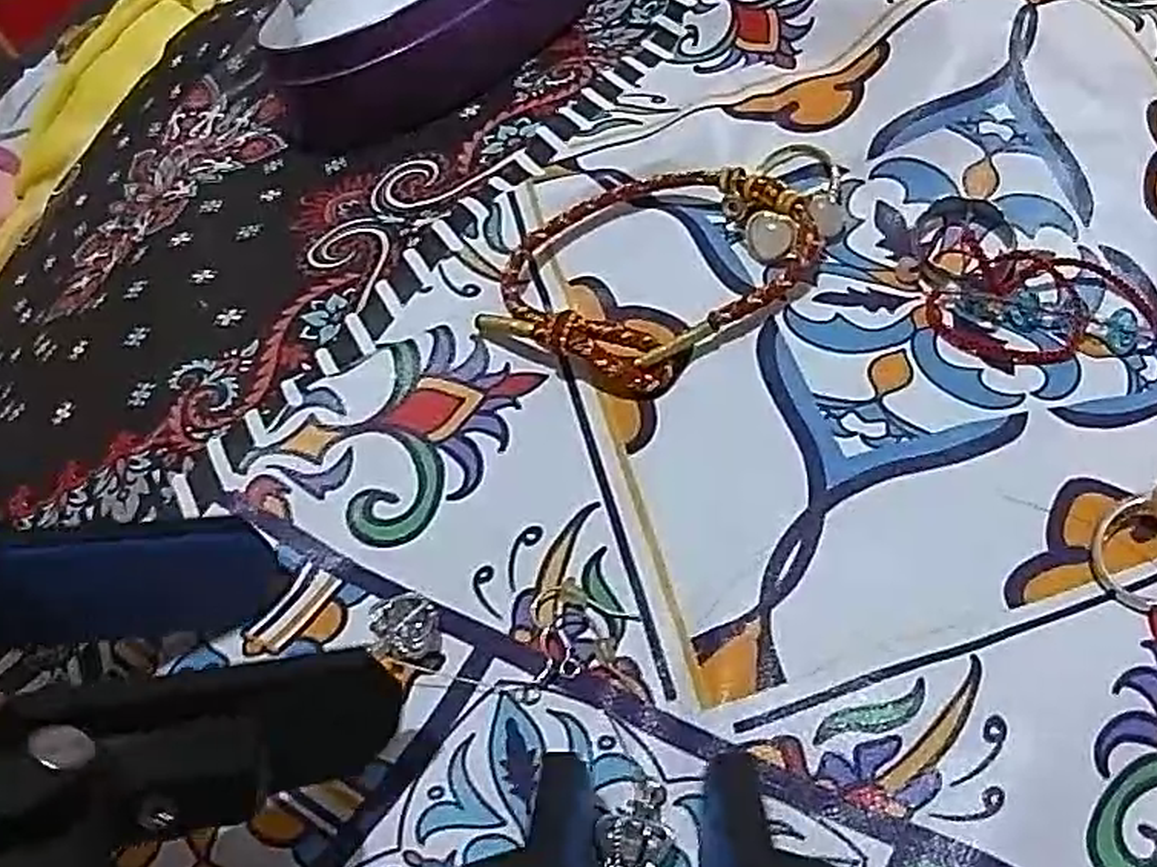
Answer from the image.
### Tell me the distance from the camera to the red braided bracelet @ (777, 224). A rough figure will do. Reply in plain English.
The camera is 0.18 m from the red braided bracelet @ (777, 224).

